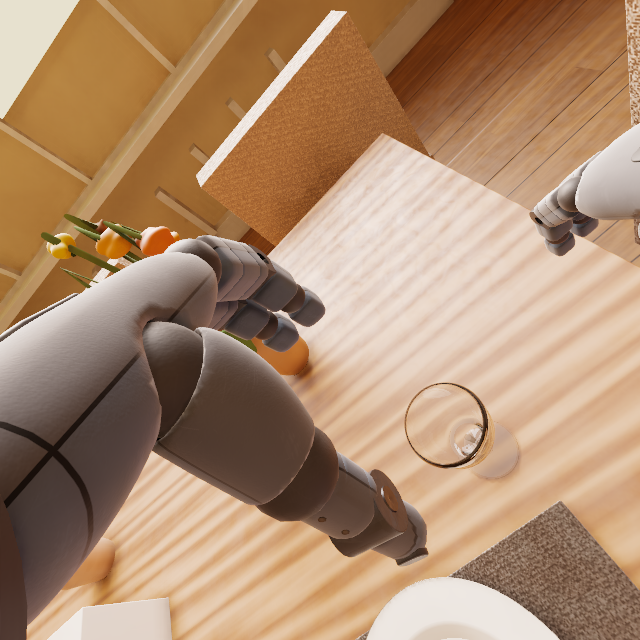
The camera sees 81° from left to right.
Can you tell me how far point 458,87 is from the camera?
194.3cm

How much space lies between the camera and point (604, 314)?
18.15 inches

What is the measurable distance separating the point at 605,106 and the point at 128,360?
74.77 inches

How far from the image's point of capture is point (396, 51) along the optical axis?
92.64 inches

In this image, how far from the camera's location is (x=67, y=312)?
0.06 metres

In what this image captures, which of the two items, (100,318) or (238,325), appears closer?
(100,318)

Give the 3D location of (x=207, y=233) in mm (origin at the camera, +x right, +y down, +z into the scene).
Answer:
(-851, -655, 2810)

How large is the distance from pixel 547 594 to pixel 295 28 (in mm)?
2774

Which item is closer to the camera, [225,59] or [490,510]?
[490,510]

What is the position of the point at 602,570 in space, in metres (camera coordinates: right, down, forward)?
(0.279, 0.248, 0.367)

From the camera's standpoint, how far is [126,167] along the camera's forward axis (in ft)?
6.57

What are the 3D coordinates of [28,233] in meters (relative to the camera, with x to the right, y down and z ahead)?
(-1.856, -0.551, 2.364)

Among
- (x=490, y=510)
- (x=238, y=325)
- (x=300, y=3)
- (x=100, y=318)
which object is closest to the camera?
(x=100, y=318)

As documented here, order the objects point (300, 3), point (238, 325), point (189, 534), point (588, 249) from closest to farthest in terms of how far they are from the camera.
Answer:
point (238, 325)
point (588, 249)
point (189, 534)
point (300, 3)

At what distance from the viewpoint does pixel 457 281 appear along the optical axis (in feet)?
2.00

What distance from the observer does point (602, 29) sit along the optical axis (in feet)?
5.04

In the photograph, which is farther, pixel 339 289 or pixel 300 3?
pixel 300 3

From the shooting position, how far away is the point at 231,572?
0.65 meters

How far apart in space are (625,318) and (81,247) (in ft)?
9.61

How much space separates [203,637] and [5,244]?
269.1 cm

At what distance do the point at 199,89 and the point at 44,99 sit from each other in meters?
0.82

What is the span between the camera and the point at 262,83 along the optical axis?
7.681 feet

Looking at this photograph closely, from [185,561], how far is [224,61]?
2505 millimetres
